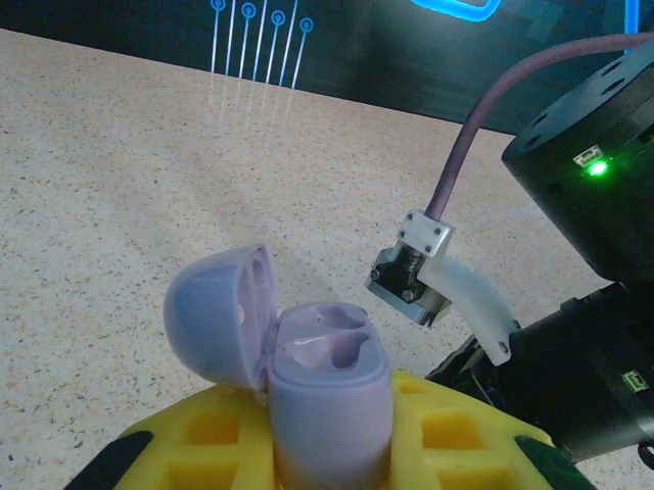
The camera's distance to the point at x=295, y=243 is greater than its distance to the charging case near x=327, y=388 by 29.7 centimeters.
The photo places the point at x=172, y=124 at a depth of 42.7 centimeters.
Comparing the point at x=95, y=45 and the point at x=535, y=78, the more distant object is the point at x=535, y=78.
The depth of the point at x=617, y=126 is 11.4 centimeters.
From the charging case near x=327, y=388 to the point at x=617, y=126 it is 11.6 centimeters.
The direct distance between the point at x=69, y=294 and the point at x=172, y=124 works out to 23.2 centimeters.
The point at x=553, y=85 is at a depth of 61.5 centimeters.
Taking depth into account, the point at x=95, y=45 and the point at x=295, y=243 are 39.5 centimeters apart.
